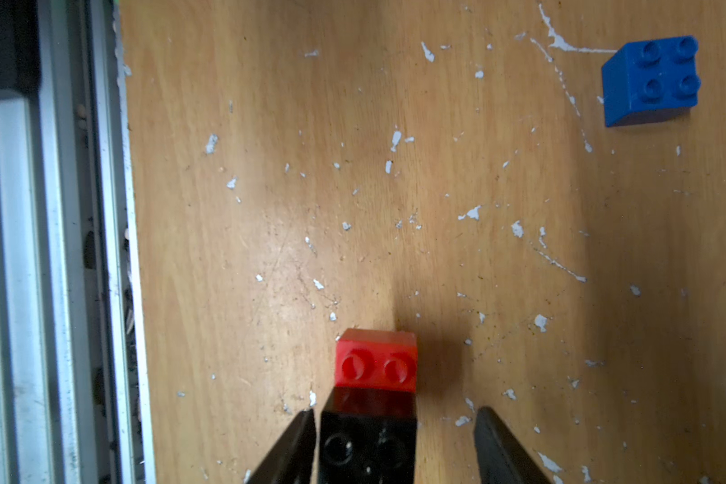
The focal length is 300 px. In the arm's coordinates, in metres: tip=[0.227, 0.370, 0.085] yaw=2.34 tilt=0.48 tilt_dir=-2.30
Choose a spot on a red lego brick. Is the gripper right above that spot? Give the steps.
Red lego brick: pixel (376, 364)
Going straight down, the gripper lands at: (388, 426)
Error right in the picture ~ -0.005 m
Error up in the picture ~ 0.013 m
Picture right, in the arm's axes = (cos(yaw), sin(yaw)) = (cos(2.34), sin(2.34)) = (-0.696, 0.718)
Picture up, in the arm's axes = (-sin(yaw), cos(yaw)) = (-0.718, -0.696)
Move = error right * picture right + error up * picture up = -0.005 * (-0.696, 0.718) + 0.013 * (-0.718, -0.696) = (-0.006, -0.013) m
Goal = tip + move = (0.227, 0.370) + (-0.006, -0.013) = (0.221, 0.357) m
Length of the move = sqrt((-0.006)**2 + (-0.013)**2) = 0.014 m
Lined up (within 0.02 m)? 0.014 < 0.02, so yes
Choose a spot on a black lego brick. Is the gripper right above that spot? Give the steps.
Black lego brick: pixel (368, 458)
Going straight down, the gripper lands at: (388, 426)
Error right in the picture ~ -0.006 m
Error up in the picture ~ -0.005 m
Picture right, in the arm's axes = (cos(yaw), sin(yaw)) = (cos(2.34), sin(2.34)) = (-0.696, 0.718)
Picture up, in the arm's axes = (-sin(yaw), cos(yaw)) = (-0.718, -0.696)
Move = error right * picture right + error up * picture up = -0.006 * (-0.696, 0.718) + (-0.005) * (-0.718, -0.696) = (0.008, -0.001) m
Goal = tip + move = (0.227, 0.370) + (0.008, -0.001) = (0.235, 0.369) m
Length of the move = sqrt(0.008**2 + (-0.001)**2) = 0.008 m
Lined up (within 0.02 m)? 0.008 < 0.02, so yes
